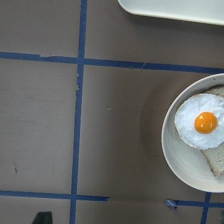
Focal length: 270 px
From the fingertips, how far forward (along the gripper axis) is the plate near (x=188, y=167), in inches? The plate near (x=188, y=167): 12.1in.
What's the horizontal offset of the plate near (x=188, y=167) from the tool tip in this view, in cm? From here, 11.8cm to the right.
